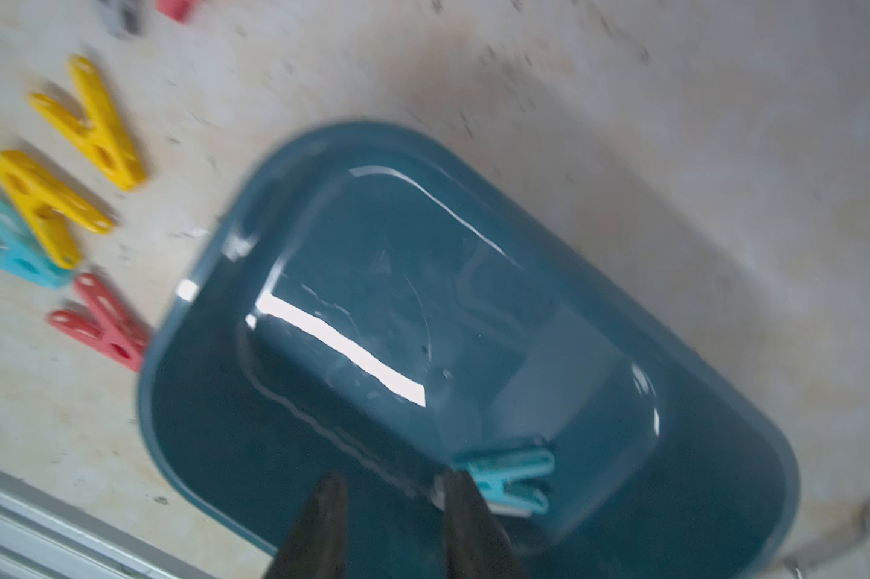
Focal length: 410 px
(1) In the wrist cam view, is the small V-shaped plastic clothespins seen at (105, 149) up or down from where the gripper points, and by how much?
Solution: Up by 4.1 centimeters.
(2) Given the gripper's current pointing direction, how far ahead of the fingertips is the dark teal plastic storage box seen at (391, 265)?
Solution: ~11.5 centimeters.
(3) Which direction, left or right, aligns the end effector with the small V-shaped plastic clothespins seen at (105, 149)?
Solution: Left.
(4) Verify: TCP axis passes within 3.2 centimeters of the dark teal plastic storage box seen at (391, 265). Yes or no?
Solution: Yes.
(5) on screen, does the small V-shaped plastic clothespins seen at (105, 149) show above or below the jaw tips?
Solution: Above.
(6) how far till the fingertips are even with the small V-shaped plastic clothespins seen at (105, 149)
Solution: ~12.2 centimeters.
